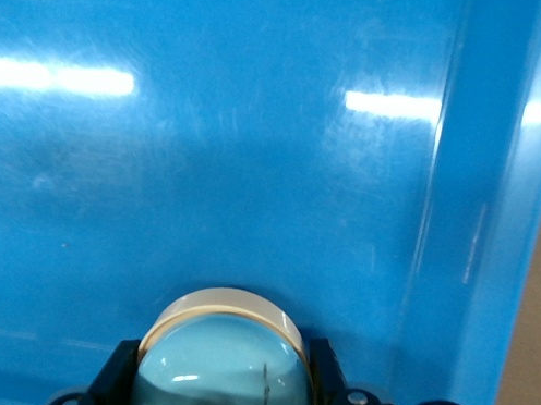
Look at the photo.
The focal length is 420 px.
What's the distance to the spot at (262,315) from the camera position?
~5 inches
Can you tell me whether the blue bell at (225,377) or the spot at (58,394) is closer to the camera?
the blue bell at (225,377)
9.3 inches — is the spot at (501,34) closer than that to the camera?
yes
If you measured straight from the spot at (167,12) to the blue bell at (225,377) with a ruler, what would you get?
~5 inches
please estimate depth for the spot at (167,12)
~6 inches
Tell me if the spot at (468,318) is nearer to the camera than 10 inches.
yes
